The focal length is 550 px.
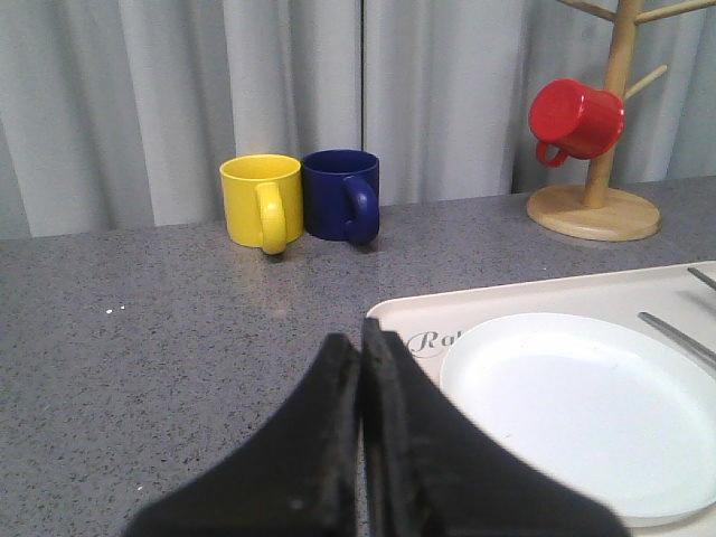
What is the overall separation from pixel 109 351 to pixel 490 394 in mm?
302

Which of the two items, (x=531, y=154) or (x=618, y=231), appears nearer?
(x=618, y=231)

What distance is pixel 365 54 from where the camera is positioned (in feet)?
2.06

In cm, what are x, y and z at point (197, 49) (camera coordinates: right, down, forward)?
(-18.2, -21.8, 62.2)

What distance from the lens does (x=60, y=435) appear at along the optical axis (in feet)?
1.20

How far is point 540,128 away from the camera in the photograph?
57.5 cm

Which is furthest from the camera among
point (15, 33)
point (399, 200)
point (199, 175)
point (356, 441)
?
point (399, 200)

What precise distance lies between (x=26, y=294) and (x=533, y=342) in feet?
1.53

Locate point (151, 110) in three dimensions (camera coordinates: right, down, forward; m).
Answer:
(-0.228, -0.147, 0.607)

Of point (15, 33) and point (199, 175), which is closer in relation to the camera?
point (15, 33)

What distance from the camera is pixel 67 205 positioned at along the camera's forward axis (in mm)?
643

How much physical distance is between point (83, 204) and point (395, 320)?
41.2 centimetres

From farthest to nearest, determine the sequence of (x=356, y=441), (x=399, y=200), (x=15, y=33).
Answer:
(x=399, y=200) > (x=15, y=33) > (x=356, y=441)

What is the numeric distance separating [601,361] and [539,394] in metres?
0.06

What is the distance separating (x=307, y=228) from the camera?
2.112ft

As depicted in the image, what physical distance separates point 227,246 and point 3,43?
0.30 meters

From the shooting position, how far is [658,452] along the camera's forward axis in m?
0.34

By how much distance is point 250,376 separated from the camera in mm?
416

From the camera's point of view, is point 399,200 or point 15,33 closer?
point 15,33

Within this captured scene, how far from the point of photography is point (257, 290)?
52.9 centimetres

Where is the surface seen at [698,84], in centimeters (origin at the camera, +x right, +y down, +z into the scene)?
(45.5, -21.3, 74.1)

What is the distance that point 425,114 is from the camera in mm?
680
